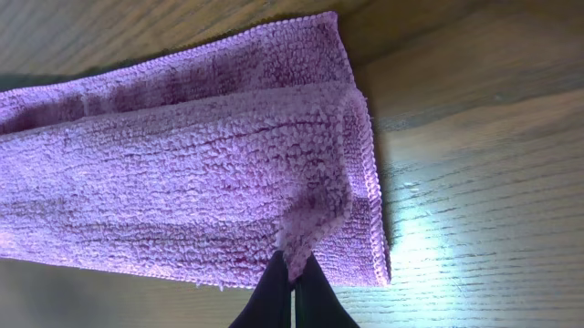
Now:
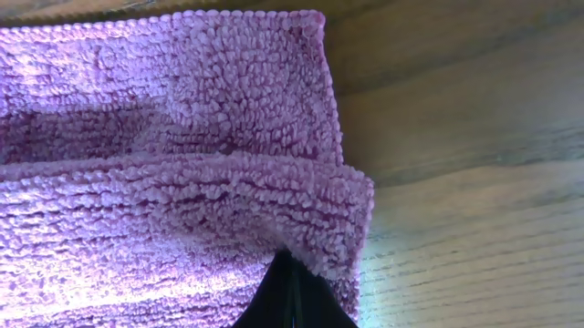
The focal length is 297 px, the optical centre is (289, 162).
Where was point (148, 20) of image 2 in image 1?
[238, 35]
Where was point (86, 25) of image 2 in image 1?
[207, 45]
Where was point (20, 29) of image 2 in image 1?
[177, 53]
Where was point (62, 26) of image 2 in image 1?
[196, 48]
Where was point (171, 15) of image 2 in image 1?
[249, 30]
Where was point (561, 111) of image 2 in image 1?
[543, 52]
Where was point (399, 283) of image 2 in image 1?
[427, 210]
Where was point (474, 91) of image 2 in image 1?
[461, 48]
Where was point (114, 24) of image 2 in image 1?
[221, 41]
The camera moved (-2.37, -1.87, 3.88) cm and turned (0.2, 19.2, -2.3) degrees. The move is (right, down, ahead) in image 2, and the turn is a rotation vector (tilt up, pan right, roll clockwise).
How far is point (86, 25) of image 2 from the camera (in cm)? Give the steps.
Same point in image 1: (207, 45)
Lens distortion: small
Without the rotation = (207, 45) rotated by (-0.2, -19.2, 2.3) degrees = (90, 21)
Shift in x = 90 − 86 = 4 px, too small to triangulate
Estimated depth ≈ 7.4 cm
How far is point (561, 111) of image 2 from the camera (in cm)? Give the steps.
Same point in image 1: (543, 52)
Lens distortion: small
Without the rotation = (543, 52) rotated by (-0.2, -19.2, 2.3) degrees = (408, 80)
Shift in x = 408 − 561 = -153 px
Pixels from centre = 408 − 289 = 119 px
Depth = (focal length × move right − pixels from centre × move ahead) ÷ shift = (297 × (-2.37) − 119 × 3.88) ÷ (-153) = (-703.89 − 461.72) ÷ (-153) = -1165.61 ÷ (-153) = 7.6 cm
